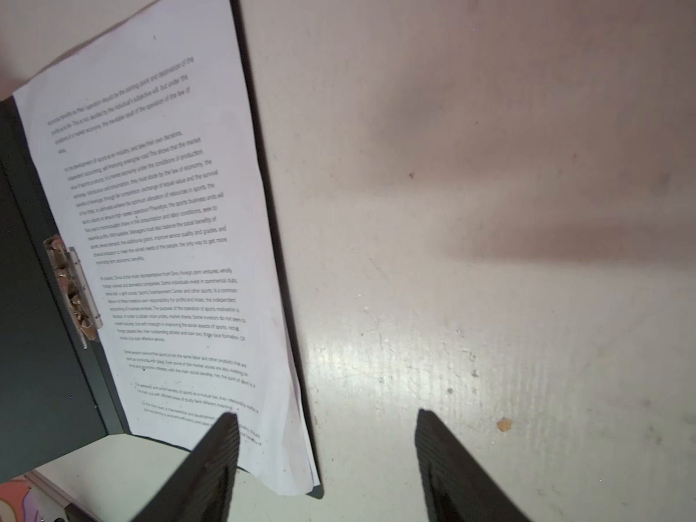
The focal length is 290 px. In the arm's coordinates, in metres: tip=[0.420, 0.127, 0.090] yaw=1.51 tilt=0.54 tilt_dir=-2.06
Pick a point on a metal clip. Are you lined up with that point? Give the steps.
Metal clip: at (71, 291)
Spot straight below the gripper: (386, 329)
Gap right in the image ≈ -0.295 m
Gap up in the image ≈ -0.023 m (as if seen from straight overhead; perspective puts the point's pixel above the landing spot)
Image right, in the arm's axes = (cos(yaw), sin(yaw)) = (cos(1.51), sin(1.51)) = (0.061, 0.998)
Image up, in the arm's axes = (-sin(yaw), cos(yaw)) = (-0.998, 0.061)
Move = gap right · image right + gap up · image up = -0.295 · (0.061, 0.998) + (-0.023) · (-0.998, 0.061) = (0.005, -0.296) m
Target = tip + move = (0.420, 0.127) + (0.005, -0.296) = (0.425, -0.169) m
Length of the move = √(0.005² + (-0.296)²) = 0.296 m
Lined up (within 0.02 m)? 0.296 ≥ 0.02, so no
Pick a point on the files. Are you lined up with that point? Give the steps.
Files: at (165, 254)
Spot straight below the gripper: (386, 329)
Gap right in the image ≈ -0.167 m
Gap up in the image ≈ 0.022 m
Image right, in the arm's axes = (cos(yaw), sin(yaw)) = (cos(1.51), sin(1.51)) = (0.061, 0.998)
Image up, in the arm's axes = (-sin(yaw), cos(yaw)) = (-0.998, 0.061)
Move = gap right · image right + gap up · image up = -0.167 · (0.061, 0.998) + 0.022 · (-0.998, 0.061) = (-0.032, -0.165) m
Target = tip + move = (0.420, 0.127) + (-0.032, -0.165) = (0.388, -0.038) m
Length of the move = √((-0.032)² + (-0.165)²) = 0.168 m
Lined up (within 0.02 m)? 0.168 ≥ 0.02, so no
